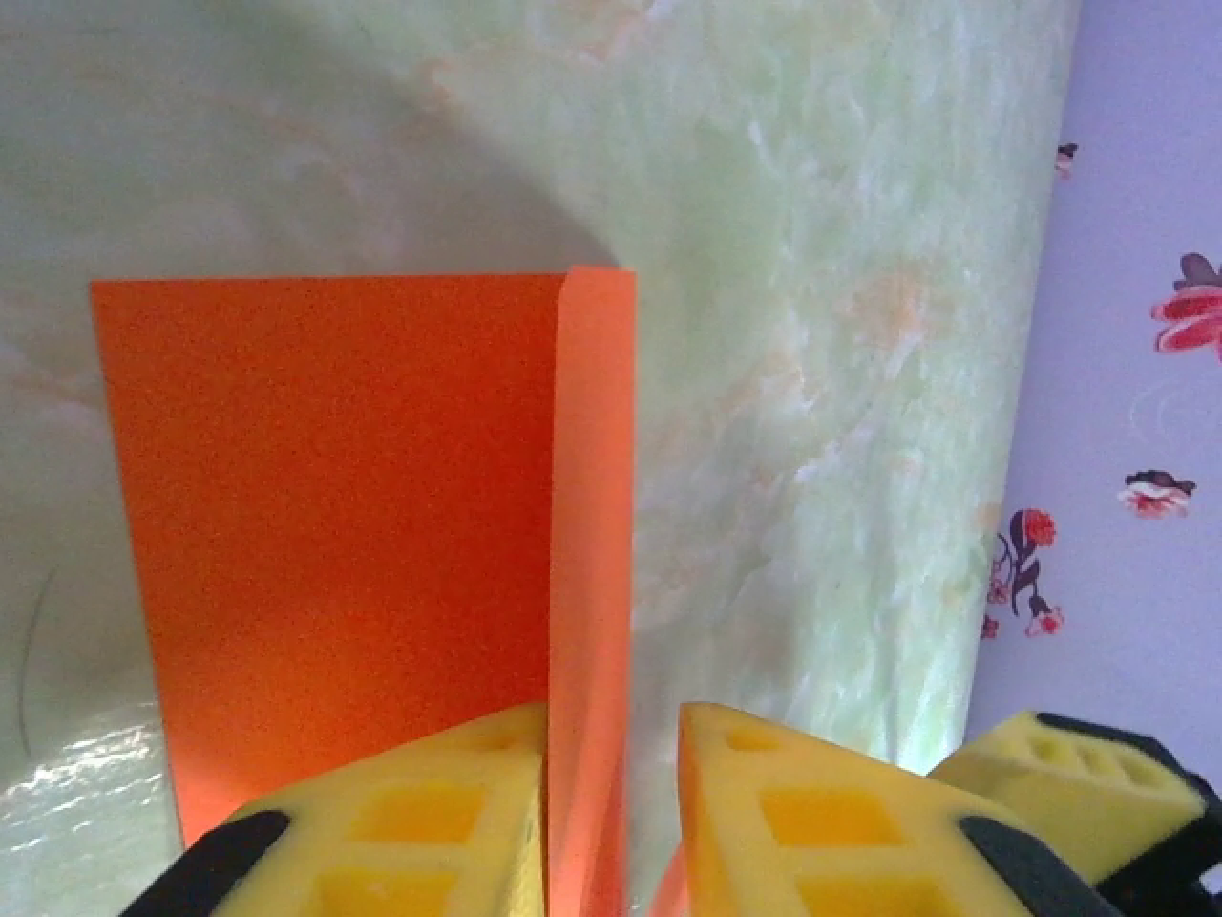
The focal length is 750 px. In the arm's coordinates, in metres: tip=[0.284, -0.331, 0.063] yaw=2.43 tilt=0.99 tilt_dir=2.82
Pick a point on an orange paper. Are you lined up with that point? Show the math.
Orange paper: pixel (375, 469)
Spot straight below the gripper: (445, 628)
Offset right in the image ≈ -0.009 m
Offset up in the image ≈ 0.025 m
Image right, in the arm's axes = (cos(yaw), sin(yaw)) = (cos(2.43), sin(2.43)) = (-0.757, 0.653)
Image up, in the arm's axes = (-sin(yaw), cos(yaw)) = (-0.653, -0.757)
Move = offset right × image right + offset up × image up = -0.009 × (-0.757, 0.653) + 0.025 × (-0.653, -0.757) = (-0.010, -0.025) m
Target = tip + move = (0.284, -0.331) + (-0.010, -0.025) = (0.274, -0.356) m
Length of the move = √((-0.010)² + (-0.025)²) = 0.027 m
Lined up (within 0.02 m)? 0.027 ≥ 0.02, so no
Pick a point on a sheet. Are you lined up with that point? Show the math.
Sheet: pixel (816, 180)
Spot straight below the gripper: (445, 628)
Offset right in the image ≈ 0.158 m
Offset up in the image ≈ 0.089 m
Image right, in the arm's axes = (cos(yaw), sin(yaw)) = (cos(2.43), sin(2.43)) = (-0.757, 0.653)
Image up, in the arm's axes = (-sin(yaw), cos(yaw)) = (-0.653, -0.757)
Move = offset right × image right + offset up × image up = 0.158 × (-0.757, 0.653) + 0.089 × (-0.653, -0.757) = (-0.178, 0.036) m
Target = tip + move = (0.284, -0.331) + (-0.178, 0.036) = (0.106, -0.295) m
Length of the move = √((-0.178)² + 0.036²) = 0.182 m
Lined up (within 0.02 m)? 0.182 ≥ 0.02, so no
